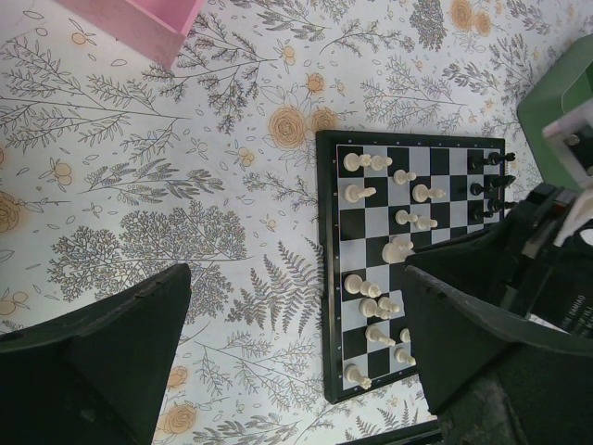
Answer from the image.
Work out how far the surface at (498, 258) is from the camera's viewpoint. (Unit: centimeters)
Roughly 23.7 cm
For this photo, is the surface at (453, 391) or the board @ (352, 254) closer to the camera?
The surface at (453, 391)
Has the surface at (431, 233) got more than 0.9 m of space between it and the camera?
No
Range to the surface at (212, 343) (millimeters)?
Roughly 328 mm
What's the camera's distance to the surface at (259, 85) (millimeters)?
Roughly 332 mm
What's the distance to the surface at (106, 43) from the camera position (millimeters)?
Roughly 273 mm
